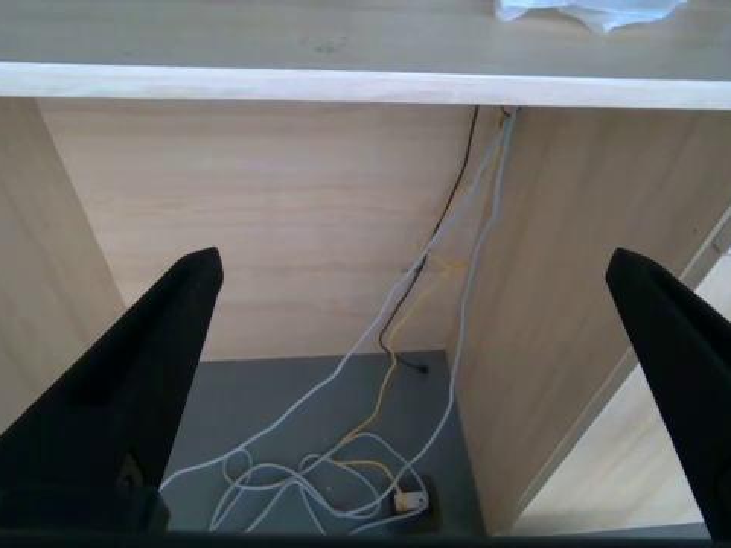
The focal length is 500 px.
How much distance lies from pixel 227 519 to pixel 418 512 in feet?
1.288

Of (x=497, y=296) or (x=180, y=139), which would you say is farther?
(x=497, y=296)

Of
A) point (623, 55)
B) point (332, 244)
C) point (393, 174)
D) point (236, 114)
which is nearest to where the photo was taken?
point (623, 55)

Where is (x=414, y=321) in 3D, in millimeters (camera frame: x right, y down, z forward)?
(127, 121, 1219)

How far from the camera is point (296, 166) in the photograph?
890mm

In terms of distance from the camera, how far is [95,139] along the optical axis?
32.36 inches

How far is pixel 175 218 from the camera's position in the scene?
3.093 ft

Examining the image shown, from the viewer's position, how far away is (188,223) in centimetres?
95.4

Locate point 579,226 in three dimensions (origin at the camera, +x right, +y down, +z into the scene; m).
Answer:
(0.280, -0.060, 0.643)

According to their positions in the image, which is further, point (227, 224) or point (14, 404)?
point (227, 224)

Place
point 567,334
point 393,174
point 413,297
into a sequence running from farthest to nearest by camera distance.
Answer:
point 413,297 > point 393,174 > point 567,334

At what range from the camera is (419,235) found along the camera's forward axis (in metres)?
1.021

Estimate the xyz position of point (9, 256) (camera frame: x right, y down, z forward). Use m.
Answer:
(-0.477, -0.023, 0.700)

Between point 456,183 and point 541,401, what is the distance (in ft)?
1.362

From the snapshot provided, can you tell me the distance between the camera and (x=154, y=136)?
827mm

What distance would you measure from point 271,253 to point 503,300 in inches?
18.14

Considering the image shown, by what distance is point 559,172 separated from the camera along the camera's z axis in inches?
27.16

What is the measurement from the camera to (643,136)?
51.9 cm

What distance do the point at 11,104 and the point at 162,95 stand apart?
597mm

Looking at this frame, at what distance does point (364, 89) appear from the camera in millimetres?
283

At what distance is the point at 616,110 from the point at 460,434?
0.814m

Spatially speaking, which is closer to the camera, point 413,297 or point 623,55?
point 623,55

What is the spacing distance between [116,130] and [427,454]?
2.898ft
